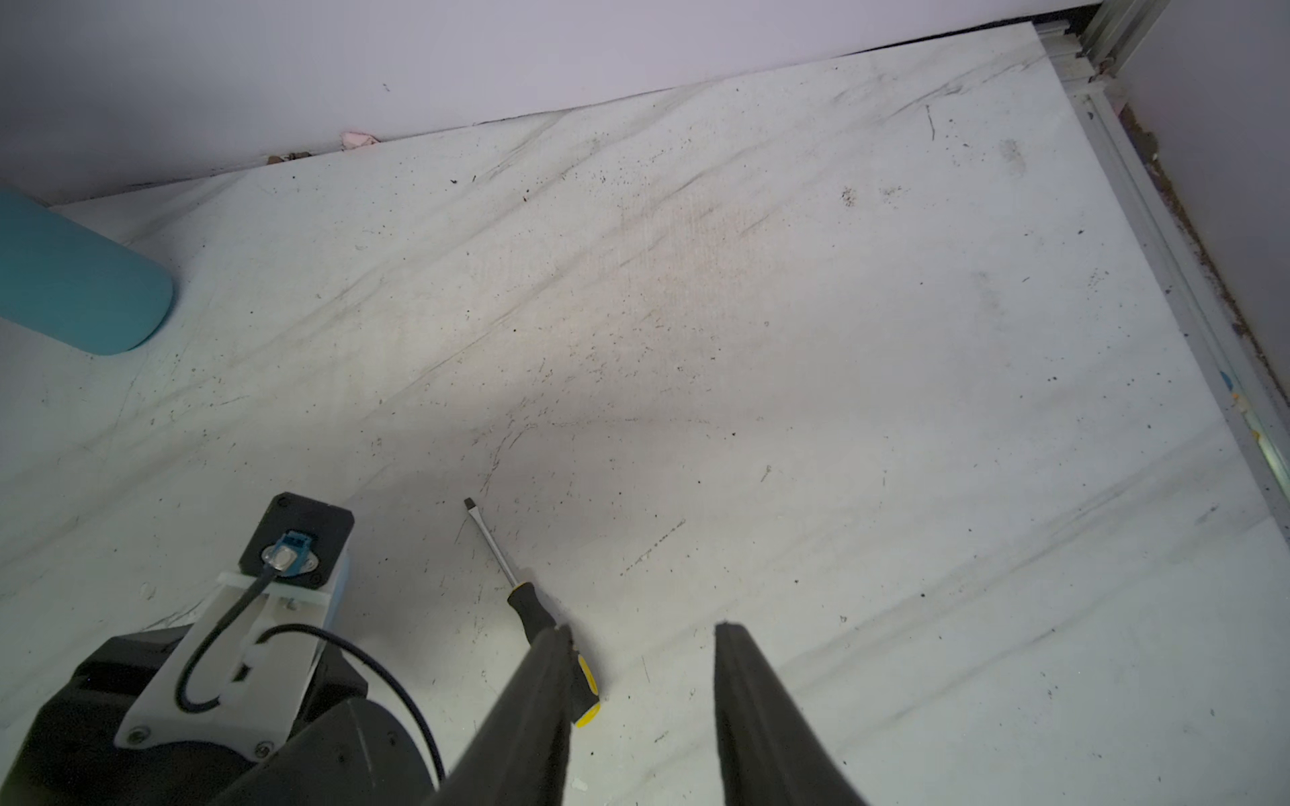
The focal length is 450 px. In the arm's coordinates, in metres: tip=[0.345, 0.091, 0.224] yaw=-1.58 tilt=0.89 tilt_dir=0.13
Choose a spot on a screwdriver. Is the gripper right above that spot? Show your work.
Screwdriver: pixel (521, 600)
Going straight down, the gripper lands at: (697, 624)
Offset right in the picture: about -0.110 m
Offset up in the picture: about 0.012 m
Picture right, in the arm's axes = (cos(yaw), sin(yaw)) = (cos(-1.58), sin(-1.58)) = (-0.009, -1.000)
Picture up, in the arm's axes = (-sin(yaw), cos(yaw)) = (1.000, -0.009)
Move = offset right * picture right + offset up * picture up = -0.110 * (-0.009, -1.000) + 0.012 * (1.000, -0.009) = (0.013, 0.110) m
Goal = tip + move = (0.345, 0.091) + (0.013, 0.110) = (0.358, 0.201) m
Length of the move = sqrt(0.013^2 + 0.110^2) = 0.111 m
Lined up (within 0.02 m)? 0.111 >= 0.02, so no
